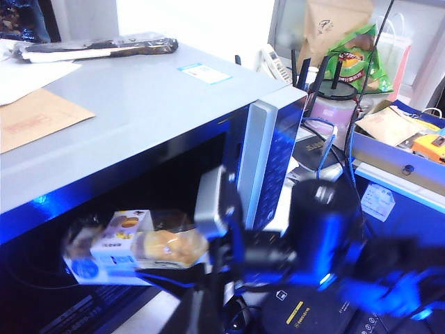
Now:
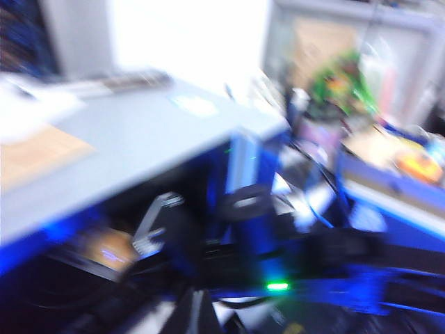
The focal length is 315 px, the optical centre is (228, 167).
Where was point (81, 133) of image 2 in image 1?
[81, 98]
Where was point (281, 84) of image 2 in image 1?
[291, 62]
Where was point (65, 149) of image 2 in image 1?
[63, 114]
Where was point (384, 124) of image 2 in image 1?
[401, 106]
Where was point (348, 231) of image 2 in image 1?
moved
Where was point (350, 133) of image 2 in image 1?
[364, 114]
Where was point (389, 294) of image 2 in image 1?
moved
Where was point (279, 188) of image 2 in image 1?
[291, 167]
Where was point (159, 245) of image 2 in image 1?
moved
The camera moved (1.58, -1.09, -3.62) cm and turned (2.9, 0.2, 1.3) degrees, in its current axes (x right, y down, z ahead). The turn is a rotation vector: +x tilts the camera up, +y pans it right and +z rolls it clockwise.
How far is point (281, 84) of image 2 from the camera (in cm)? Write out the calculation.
In image 1: (291, 62)
Lens distortion: small
With the camera's turn undone = (291, 62) rotated by (-2.9, -0.2, -1.3) degrees = (287, 78)
Disparity in x = 287 - 281 = 6 px, too small to triangulate
Depth by eye ≈ 128.2 cm
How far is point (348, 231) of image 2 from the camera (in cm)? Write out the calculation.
In image 1: it moved, so can't triangulate
Depth by eye ≈ 29.5 cm
